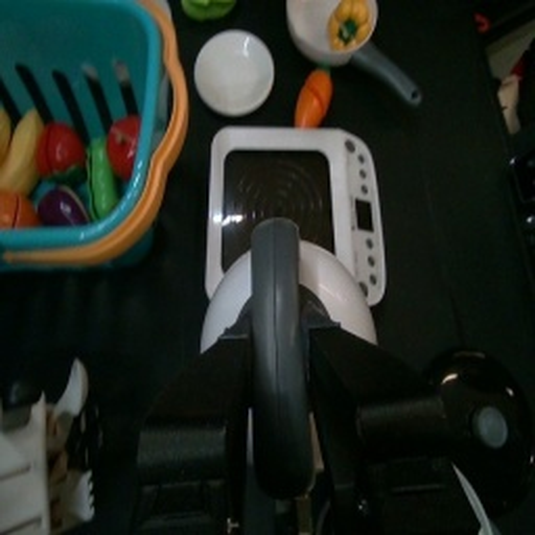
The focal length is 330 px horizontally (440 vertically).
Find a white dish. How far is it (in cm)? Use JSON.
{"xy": [237, 72], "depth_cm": 40.8}
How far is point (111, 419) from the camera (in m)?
0.311
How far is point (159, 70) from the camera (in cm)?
26.5
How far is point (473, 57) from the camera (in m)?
0.429
